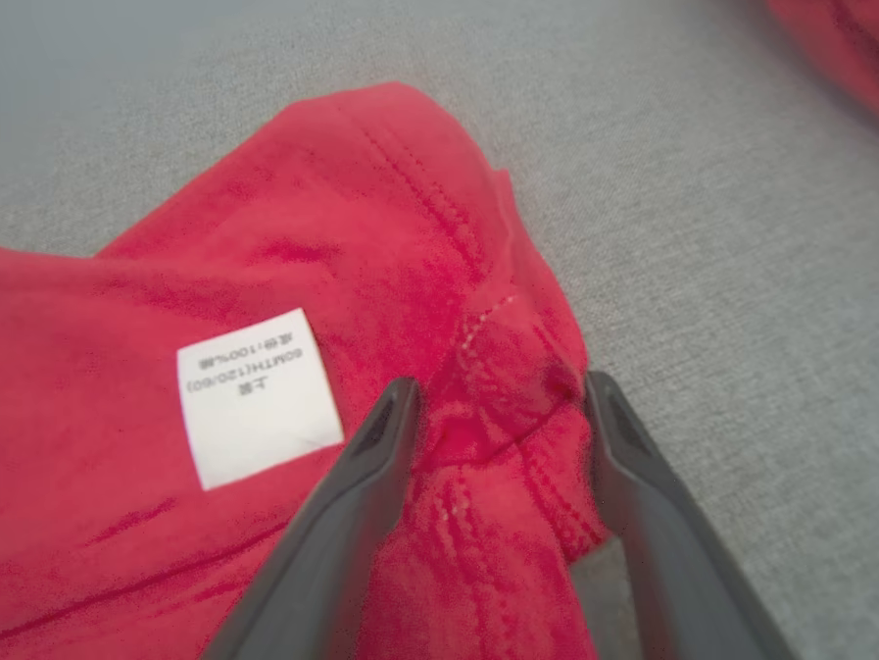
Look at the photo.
I need the width of the white tag at pixel (258, 394). A rough figure will do.
Around 29 mm, I'd say.
camera to the white tag at pixel (258, 394) distance pls
A rough figure will do.
The camera is 96 mm from the white tag at pixel (258, 394).
